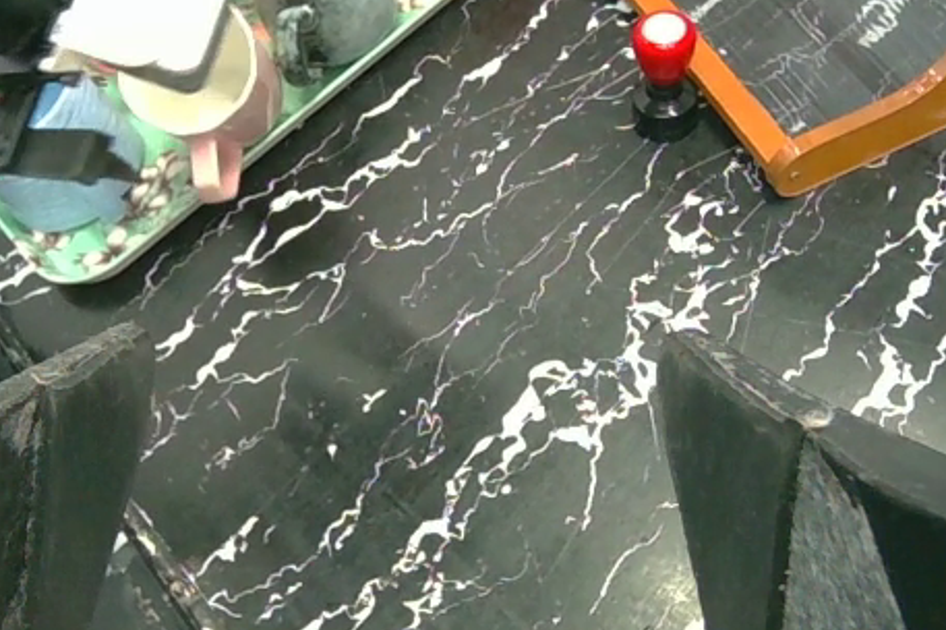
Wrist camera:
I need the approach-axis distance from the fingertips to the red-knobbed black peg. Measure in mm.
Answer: 321
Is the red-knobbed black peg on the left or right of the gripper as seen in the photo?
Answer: right
